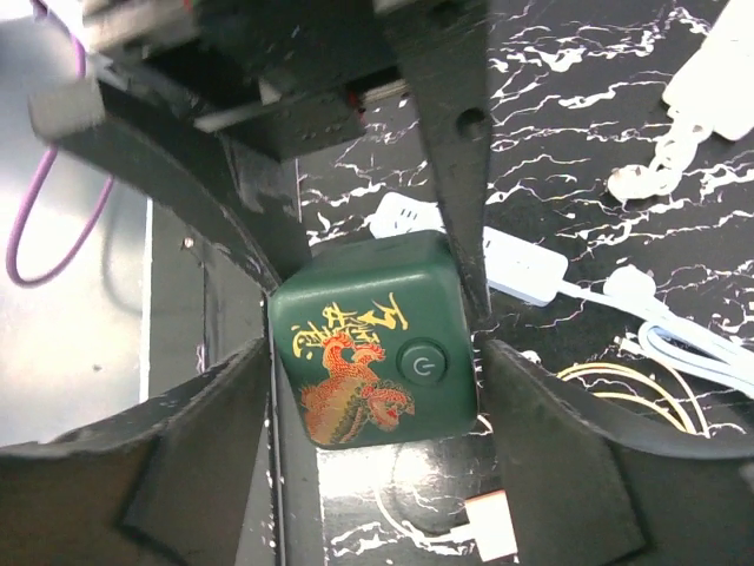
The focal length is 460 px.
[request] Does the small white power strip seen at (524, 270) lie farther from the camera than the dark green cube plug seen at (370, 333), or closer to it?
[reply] farther
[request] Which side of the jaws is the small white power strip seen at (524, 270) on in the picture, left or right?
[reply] right
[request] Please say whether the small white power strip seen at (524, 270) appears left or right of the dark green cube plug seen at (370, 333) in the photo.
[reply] right
